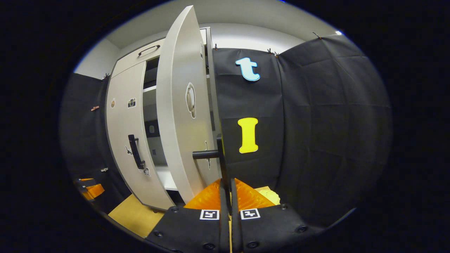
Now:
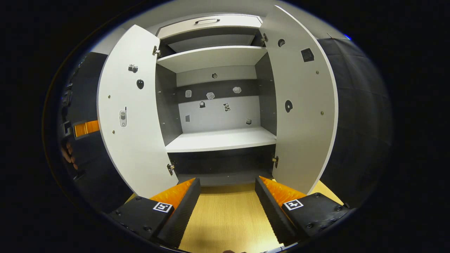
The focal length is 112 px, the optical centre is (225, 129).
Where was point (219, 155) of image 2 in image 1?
hidden
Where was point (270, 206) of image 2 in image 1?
on the gripper
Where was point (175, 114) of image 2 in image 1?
hidden
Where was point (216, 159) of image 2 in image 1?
hidden
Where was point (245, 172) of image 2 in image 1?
hidden
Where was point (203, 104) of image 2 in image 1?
hidden
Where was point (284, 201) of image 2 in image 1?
on the gripper
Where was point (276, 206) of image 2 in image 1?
on the gripper
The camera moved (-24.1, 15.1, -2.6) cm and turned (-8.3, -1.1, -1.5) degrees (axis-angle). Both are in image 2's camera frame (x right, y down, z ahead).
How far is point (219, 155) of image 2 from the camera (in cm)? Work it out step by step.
In image 1: hidden, so can't triangulate
Depth ≈ 76.0 cm
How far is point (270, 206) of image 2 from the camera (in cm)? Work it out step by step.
In image 1: it moves with the camera, so can't triangulate
Depth ≈ 7.5 cm
